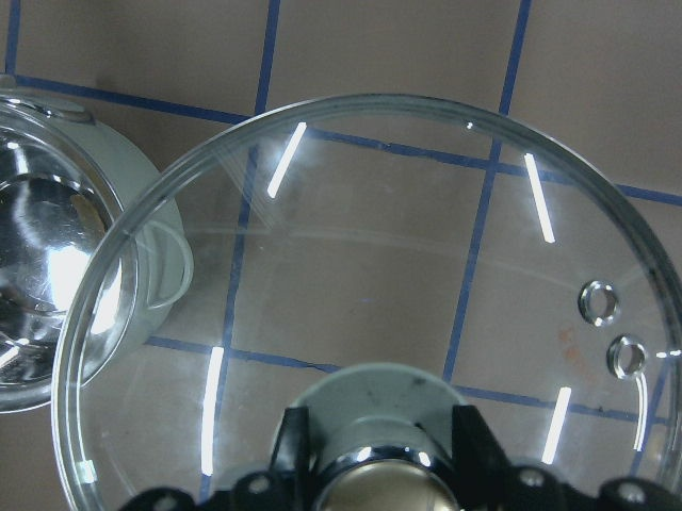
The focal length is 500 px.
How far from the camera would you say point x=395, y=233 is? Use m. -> I'd say 0.494 m.
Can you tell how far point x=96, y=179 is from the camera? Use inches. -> Roughly 14.3 in.
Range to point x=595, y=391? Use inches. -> 19.5 in.
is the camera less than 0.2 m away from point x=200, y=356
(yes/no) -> no
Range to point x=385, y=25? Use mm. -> I'd estimate 473 mm.
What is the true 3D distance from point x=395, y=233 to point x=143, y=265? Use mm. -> My estimate is 238 mm.
